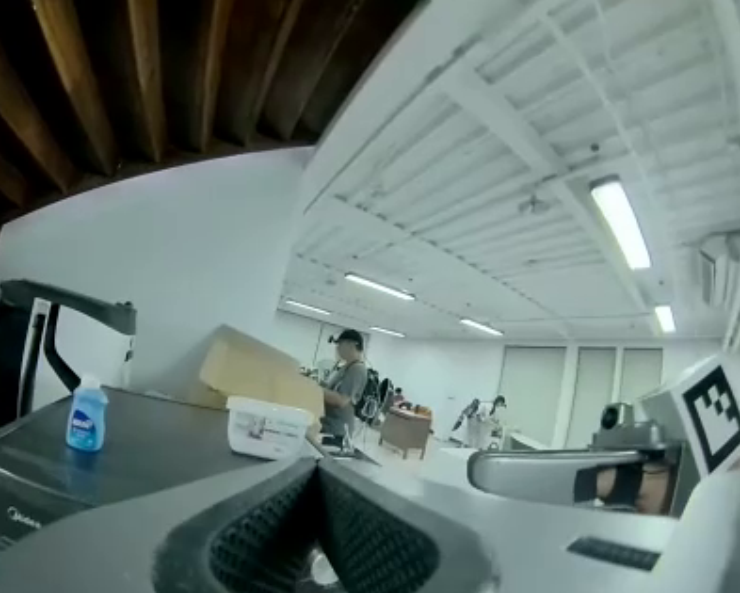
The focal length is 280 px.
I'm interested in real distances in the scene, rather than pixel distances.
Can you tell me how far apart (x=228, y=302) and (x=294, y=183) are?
3.099 ft

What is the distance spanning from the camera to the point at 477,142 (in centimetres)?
179.5

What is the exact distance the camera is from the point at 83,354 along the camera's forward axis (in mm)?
715

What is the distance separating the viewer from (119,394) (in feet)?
1.678

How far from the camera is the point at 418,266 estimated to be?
12.637 feet

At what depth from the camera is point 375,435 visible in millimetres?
5079

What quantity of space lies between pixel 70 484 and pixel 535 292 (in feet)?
14.873

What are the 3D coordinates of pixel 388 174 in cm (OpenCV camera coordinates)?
(17.2, -98.6, 225.9)

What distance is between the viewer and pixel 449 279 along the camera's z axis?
13.122 feet

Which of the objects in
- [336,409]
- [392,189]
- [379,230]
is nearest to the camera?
[336,409]

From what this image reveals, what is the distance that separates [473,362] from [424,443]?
1812 millimetres

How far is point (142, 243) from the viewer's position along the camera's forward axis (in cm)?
124.0

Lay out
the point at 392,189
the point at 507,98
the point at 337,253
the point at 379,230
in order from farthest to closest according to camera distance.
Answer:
the point at 337,253
the point at 379,230
the point at 392,189
the point at 507,98

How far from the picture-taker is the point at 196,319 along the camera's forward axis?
4.654ft

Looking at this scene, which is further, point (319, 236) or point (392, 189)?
point (319, 236)

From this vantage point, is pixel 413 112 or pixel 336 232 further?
pixel 336 232

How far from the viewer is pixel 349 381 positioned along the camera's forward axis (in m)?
2.098

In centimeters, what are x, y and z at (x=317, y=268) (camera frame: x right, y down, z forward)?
(-81.3, -45.2, 440.0)

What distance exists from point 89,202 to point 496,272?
396.4cm

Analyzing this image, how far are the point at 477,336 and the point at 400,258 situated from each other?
2.741 metres

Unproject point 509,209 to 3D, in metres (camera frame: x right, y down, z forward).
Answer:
(1.202, -0.742, 2.384)

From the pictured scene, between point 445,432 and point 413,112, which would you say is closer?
point 413,112

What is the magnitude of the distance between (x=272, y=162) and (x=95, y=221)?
1.157 meters
